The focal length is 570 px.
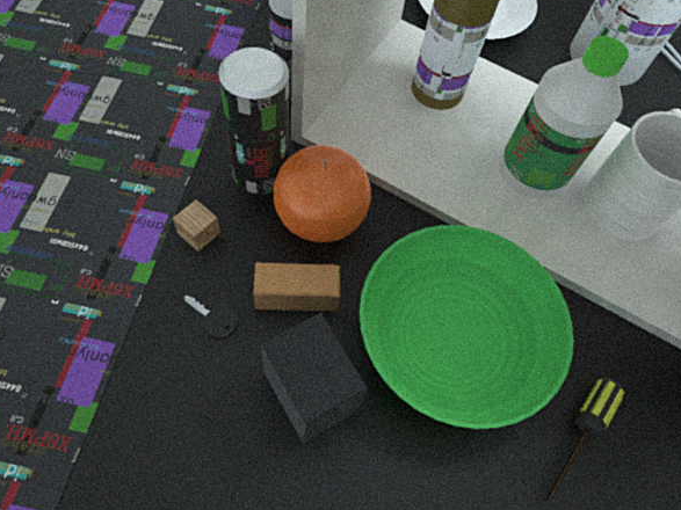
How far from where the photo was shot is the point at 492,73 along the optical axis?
0.623 meters

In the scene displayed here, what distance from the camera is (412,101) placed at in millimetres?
594

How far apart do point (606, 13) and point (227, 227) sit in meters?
0.448

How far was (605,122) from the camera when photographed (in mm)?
457

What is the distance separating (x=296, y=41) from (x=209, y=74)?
1.443 metres

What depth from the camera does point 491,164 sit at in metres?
0.564

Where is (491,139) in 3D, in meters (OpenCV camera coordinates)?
(0.153, -0.117, 0.579)

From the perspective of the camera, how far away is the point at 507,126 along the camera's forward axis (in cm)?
58.9

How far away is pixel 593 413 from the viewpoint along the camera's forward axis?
0.446 meters

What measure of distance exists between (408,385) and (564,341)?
0.126 m

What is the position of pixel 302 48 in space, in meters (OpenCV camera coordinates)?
(-0.031, -0.168, 0.464)

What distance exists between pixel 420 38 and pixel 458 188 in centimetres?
20.2

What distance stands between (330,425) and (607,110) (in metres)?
0.329

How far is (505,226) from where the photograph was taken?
53.1 centimetres

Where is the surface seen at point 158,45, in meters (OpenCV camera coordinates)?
(-0.586, -0.673, 1.837)

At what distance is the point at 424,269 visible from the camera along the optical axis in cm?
49.7

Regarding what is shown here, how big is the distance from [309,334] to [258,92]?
182 millimetres

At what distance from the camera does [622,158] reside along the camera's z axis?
485 mm
